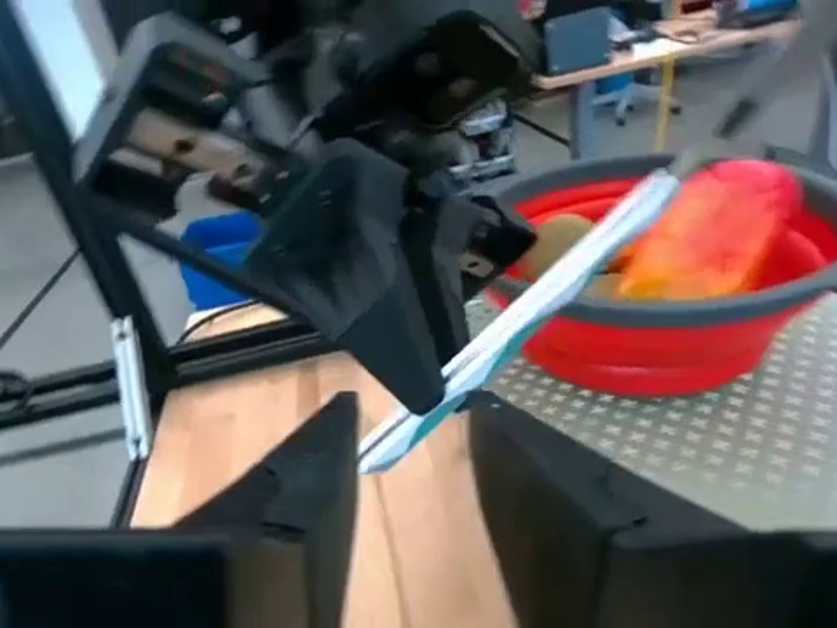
1. How far sideways must you move the gripper to be aligned with the red bowl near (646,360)?
12.7 cm right
2. Camera-to-red bowl range?
around 26.5 cm
